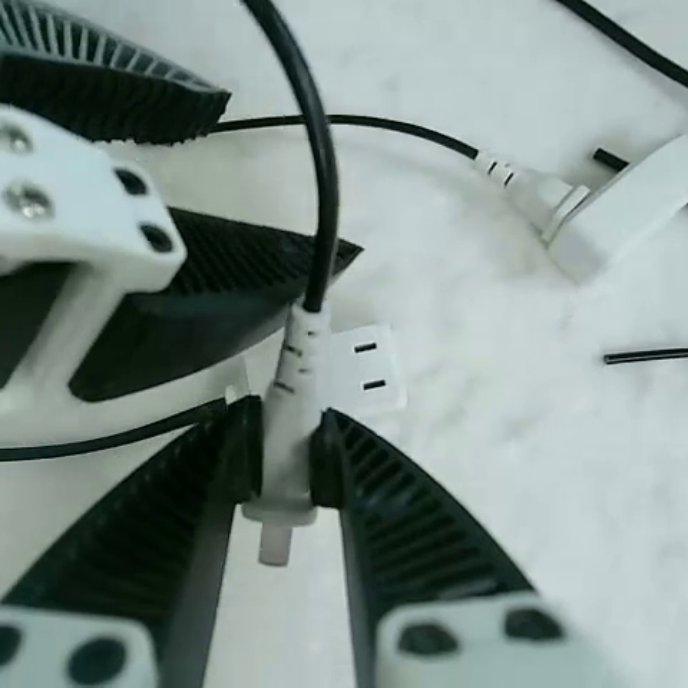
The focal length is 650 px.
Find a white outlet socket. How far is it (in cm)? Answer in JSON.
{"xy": [360, 366], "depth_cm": 22.0}
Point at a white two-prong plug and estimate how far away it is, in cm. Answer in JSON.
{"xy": [277, 502], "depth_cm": 13.1}
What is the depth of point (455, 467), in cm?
21.1
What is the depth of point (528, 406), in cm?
21.5
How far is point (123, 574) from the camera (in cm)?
8.7
